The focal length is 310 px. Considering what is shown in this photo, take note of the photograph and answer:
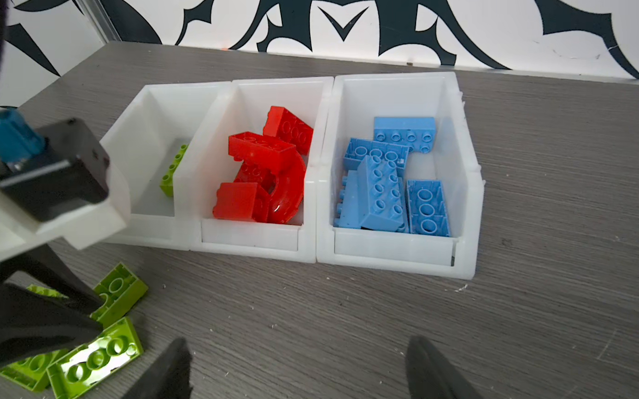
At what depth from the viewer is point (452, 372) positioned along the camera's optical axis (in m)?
0.081

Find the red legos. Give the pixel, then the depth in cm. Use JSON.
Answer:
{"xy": [265, 169], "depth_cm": 29.9}

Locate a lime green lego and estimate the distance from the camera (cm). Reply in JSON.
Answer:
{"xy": [96, 362], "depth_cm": 24.9}

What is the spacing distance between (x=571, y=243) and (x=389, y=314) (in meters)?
0.169

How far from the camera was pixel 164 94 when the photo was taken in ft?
1.204

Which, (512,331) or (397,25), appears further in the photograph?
(397,25)

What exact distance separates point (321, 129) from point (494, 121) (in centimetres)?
23.0

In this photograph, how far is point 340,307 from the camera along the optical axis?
0.883ft

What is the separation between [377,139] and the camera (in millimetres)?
343

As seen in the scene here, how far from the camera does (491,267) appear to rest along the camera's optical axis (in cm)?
27.6

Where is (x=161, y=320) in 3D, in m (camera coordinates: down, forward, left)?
(0.100, 0.277, 0.142)

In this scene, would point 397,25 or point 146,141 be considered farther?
point 397,25

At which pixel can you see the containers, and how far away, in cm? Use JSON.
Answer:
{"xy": [466, 183], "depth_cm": 23.3}

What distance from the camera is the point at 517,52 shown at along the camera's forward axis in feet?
1.457

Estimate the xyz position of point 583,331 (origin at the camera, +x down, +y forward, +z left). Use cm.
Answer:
(8.8, 24.4, -19.1)

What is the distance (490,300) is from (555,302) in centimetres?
4.7

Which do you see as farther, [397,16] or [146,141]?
[397,16]

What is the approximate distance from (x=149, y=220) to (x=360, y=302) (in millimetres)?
205

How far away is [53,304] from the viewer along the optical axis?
17.8 centimetres

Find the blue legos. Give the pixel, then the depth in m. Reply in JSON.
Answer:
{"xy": [389, 178], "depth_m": 0.279}

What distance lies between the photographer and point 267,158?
0.958 feet
